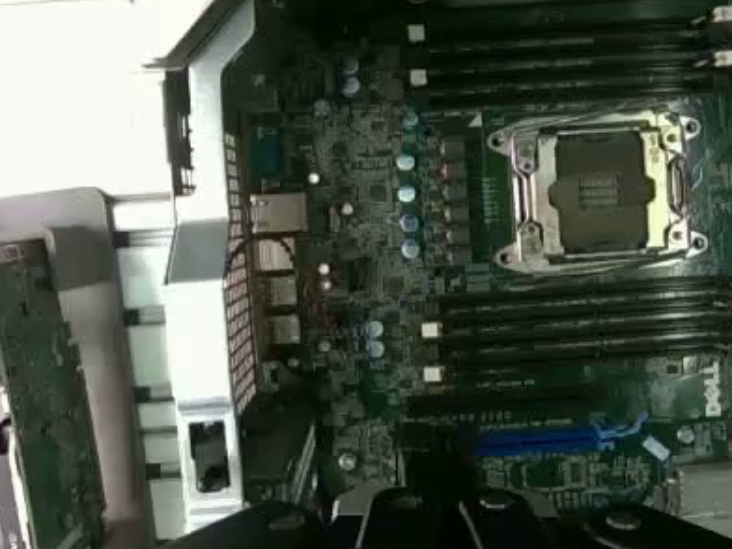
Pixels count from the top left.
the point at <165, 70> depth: 21.6 centimetres.
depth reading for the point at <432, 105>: 34.7 centimetres.
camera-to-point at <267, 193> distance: 32.9 centimetres.
